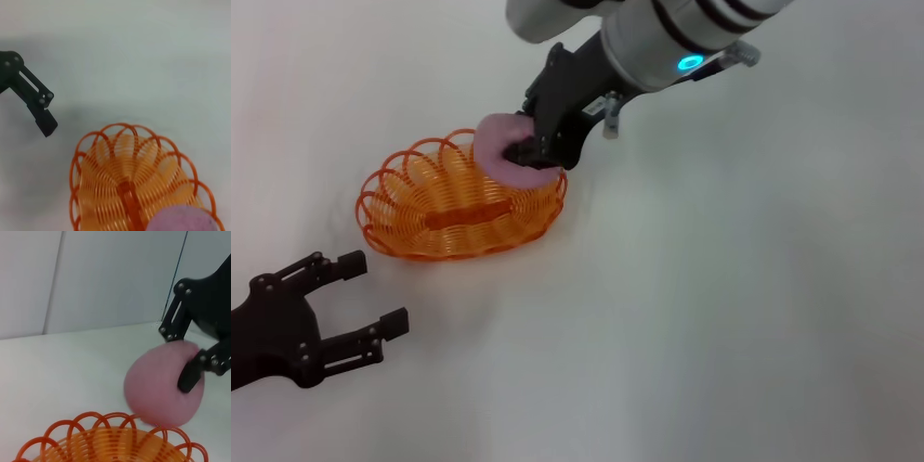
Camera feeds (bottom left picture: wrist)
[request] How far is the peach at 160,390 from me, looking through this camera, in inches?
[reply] 12.3 in
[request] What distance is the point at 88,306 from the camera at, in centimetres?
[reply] 66.9 cm
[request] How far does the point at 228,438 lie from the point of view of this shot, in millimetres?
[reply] 427 mm
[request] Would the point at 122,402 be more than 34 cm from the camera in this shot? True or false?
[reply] True
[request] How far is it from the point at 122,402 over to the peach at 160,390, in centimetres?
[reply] 14.7 cm
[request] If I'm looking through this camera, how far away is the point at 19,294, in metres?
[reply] 0.549 m
